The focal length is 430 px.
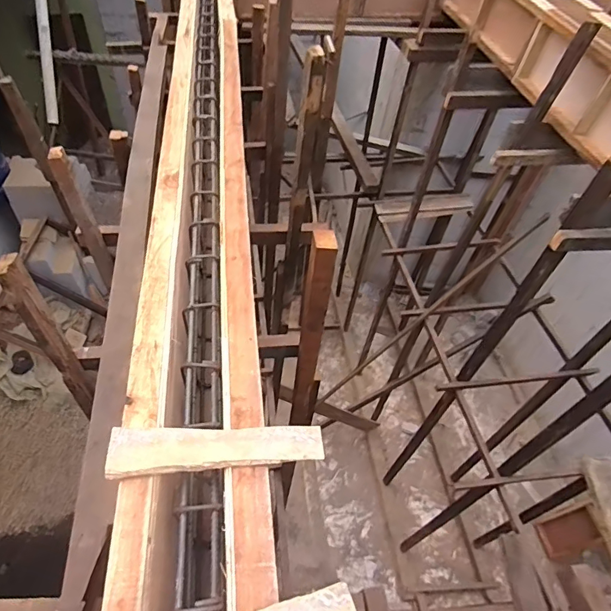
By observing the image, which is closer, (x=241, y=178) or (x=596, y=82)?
(x=241, y=178)

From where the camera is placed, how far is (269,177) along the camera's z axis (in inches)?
84.65

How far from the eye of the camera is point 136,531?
1.886 feet

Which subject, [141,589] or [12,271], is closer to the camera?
[141,589]

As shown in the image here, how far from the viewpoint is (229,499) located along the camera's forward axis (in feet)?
2.063

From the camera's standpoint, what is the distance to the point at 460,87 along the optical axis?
8.395ft

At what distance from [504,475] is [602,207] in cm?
128.8

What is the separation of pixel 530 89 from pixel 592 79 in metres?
0.455

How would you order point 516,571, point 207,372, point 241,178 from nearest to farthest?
1. point 207,372
2. point 241,178
3. point 516,571

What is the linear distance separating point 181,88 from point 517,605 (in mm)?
2514

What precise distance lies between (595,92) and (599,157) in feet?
0.817

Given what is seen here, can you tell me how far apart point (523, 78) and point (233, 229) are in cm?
209.6

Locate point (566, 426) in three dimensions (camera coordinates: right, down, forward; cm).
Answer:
(105.3, 50.7, 188.3)

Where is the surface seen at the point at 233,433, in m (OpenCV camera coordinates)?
(-0.121, 0.213, 0.683)

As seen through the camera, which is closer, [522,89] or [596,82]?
[596,82]

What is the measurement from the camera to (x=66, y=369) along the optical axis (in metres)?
1.128

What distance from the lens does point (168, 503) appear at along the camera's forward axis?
64.5cm

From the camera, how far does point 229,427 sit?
2.290 feet

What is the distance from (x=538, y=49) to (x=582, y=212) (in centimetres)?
98.6

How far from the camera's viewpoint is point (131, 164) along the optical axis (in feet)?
5.934

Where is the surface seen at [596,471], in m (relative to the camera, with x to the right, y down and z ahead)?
(1.405, 0.828, 2.245)

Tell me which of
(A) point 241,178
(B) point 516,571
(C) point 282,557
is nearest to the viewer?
(A) point 241,178

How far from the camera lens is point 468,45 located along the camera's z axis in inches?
96.17
